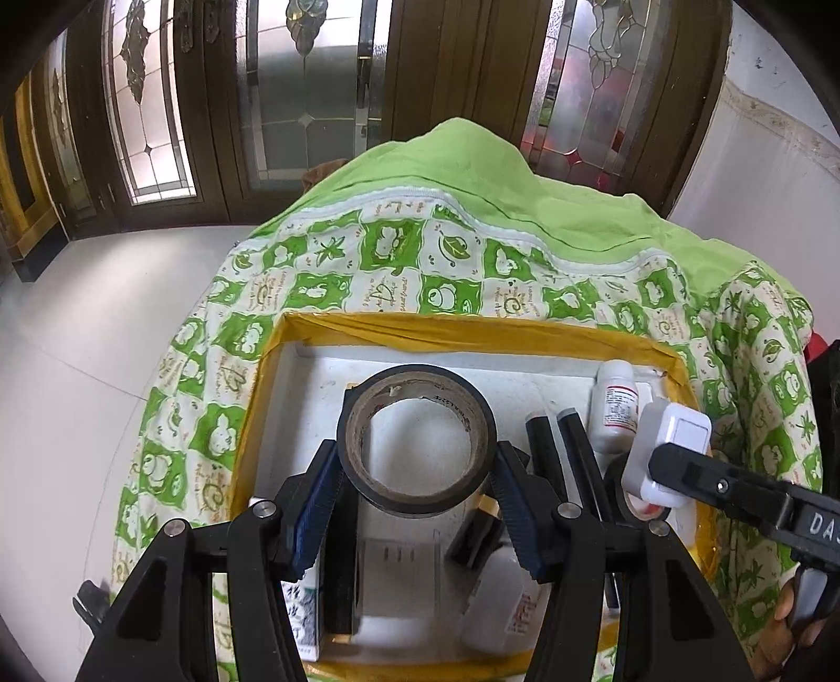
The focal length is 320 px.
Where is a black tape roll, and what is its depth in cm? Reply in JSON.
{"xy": [403, 382], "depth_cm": 12.4}
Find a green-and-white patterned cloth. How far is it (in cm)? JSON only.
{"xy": [412, 240], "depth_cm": 22.1}
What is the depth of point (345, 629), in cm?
11.3
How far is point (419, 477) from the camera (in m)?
0.176
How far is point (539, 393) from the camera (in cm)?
21.3
